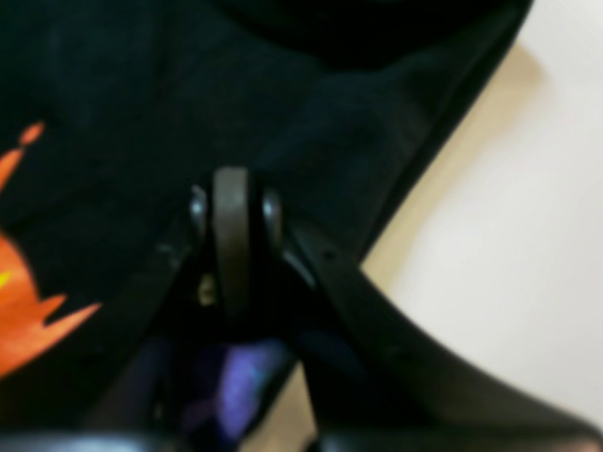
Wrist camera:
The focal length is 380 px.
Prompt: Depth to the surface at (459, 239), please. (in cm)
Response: Looks like 14.3 centimeters.

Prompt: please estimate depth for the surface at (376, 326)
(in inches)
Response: Its depth is about 2.5 inches.

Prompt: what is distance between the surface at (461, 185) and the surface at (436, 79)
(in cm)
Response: Estimated: 3.9 centimeters.

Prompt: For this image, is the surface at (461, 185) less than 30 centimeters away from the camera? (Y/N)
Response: Y

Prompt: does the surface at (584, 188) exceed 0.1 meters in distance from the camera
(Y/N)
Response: Y

